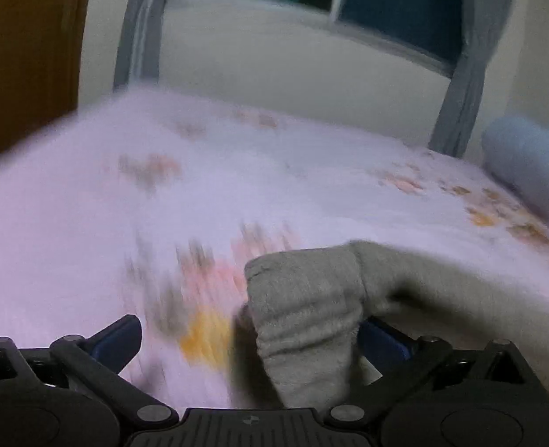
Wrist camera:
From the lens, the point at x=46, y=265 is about 0.26 m away.
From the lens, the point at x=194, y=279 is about 0.31 m away.
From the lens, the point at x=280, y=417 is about 0.06 m away.
